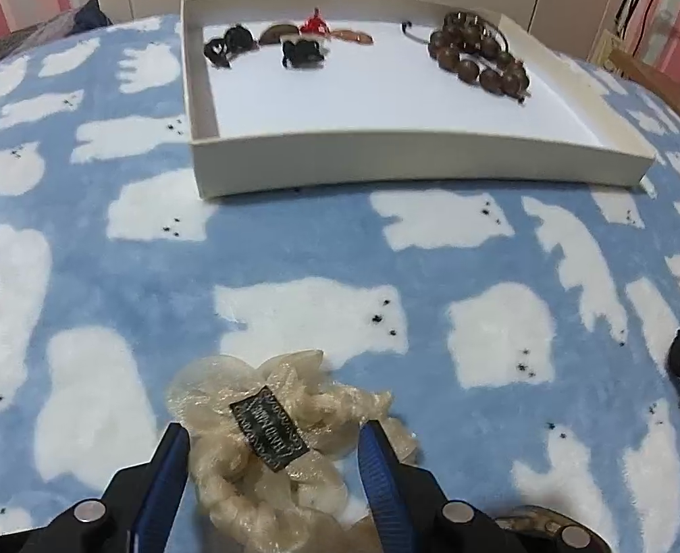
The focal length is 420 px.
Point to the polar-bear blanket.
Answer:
[3,278]

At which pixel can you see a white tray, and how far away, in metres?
(408, 160), 0.205 metres

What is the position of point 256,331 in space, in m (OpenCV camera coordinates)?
(-0.032, 0.021, 0.157)

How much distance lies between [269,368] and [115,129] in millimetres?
185

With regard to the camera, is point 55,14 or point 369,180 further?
point 55,14

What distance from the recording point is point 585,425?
15.5 centimetres

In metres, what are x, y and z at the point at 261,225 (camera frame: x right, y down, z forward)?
(-0.035, -0.024, 0.189)

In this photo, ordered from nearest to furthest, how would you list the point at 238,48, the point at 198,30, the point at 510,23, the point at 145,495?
the point at 145,495, the point at 238,48, the point at 198,30, the point at 510,23

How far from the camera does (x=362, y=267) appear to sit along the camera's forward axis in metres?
0.18

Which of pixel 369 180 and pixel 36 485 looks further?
pixel 369 180

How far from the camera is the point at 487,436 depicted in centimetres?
14.7

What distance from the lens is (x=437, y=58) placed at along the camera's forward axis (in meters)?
0.31

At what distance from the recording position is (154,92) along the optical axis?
24.6cm

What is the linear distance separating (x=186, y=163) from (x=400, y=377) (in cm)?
15.3

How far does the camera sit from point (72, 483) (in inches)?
4.36

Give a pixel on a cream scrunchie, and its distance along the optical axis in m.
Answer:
(273,447), 0.116 m

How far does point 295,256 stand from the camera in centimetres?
18.1

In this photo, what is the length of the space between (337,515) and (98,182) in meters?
0.20

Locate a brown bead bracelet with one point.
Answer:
(479, 59)

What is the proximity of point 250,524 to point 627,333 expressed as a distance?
21.0 centimetres

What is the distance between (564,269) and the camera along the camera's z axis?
206 millimetres
